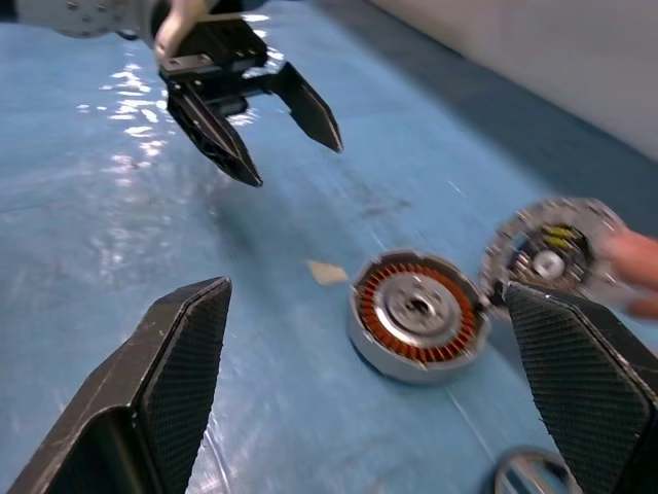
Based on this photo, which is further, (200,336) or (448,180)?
(448,180)

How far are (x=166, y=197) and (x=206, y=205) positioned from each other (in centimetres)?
3.6

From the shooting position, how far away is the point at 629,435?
6.3 cm

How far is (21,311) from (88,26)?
0.193m

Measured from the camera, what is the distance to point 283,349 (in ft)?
0.875

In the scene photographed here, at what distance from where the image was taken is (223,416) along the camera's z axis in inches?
9.21

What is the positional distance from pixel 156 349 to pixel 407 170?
0.384 meters

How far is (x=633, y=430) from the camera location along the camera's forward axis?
0.062m

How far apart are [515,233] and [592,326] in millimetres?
185

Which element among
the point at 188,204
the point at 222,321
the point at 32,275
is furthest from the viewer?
the point at 188,204

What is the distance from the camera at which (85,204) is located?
13.19 inches

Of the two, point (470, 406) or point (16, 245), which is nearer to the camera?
point (470, 406)

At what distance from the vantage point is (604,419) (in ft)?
0.226

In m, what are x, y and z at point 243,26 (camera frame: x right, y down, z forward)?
(-0.053, -0.147, 0.265)

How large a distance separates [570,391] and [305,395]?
19.0cm

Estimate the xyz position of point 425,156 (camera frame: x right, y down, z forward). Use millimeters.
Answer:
(111, -100, 441)

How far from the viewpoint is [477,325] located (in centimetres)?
26.0

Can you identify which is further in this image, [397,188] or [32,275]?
[397,188]

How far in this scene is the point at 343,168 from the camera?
409 millimetres

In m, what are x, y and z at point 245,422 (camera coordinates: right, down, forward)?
(-0.045, 0.100, 0.233)

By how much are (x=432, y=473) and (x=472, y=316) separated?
0.317 feet

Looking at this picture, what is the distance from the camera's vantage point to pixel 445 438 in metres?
0.239

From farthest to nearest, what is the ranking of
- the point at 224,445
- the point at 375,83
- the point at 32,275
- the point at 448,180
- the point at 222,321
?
1. the point at 375,83
2. the point at 448,180
3. the point at 32,275
4. the point at 224,445
5. the point at 222,321
